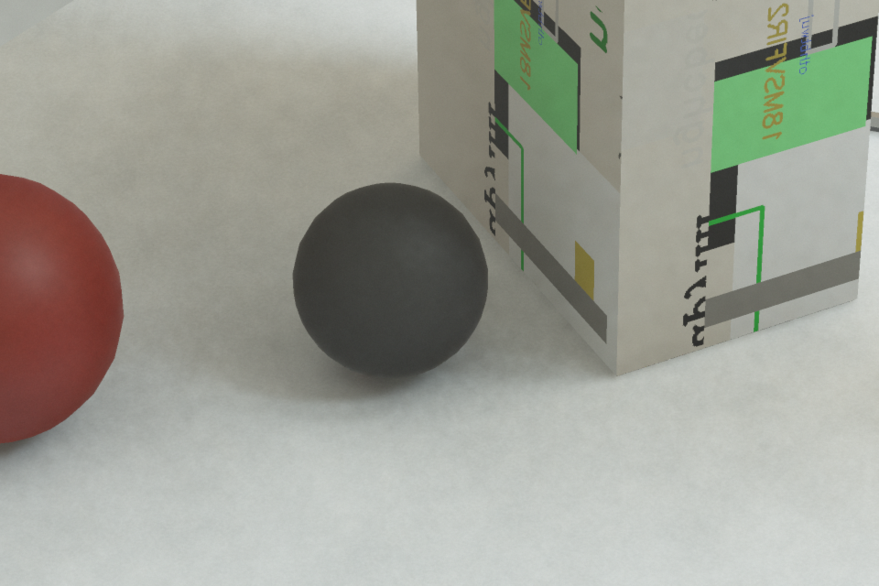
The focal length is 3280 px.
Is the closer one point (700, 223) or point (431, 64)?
point (700, 223)

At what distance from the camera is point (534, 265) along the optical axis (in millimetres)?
748

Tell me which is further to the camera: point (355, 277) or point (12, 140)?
point (12, 140)

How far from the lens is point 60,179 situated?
79.0 cm

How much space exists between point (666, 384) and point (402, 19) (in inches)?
6.52

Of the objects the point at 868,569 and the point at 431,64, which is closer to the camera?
the point at 868,569

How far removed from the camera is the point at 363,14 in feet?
2.788

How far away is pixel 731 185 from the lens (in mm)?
708

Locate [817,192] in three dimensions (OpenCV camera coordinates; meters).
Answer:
(0.083, -0.022, 0.721)

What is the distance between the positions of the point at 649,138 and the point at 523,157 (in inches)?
2.11

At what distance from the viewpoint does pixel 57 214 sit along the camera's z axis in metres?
0.686

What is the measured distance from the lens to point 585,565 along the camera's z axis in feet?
2.210

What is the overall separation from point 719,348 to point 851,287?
35 millimetres

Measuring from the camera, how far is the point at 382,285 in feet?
2.286

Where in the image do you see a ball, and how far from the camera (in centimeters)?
[390,280], 69.7 centimeters

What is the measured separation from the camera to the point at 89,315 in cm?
68.3

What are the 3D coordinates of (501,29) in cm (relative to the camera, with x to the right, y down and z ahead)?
(1.4, -5.8, 72.8)

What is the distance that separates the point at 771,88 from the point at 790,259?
0.048 metres
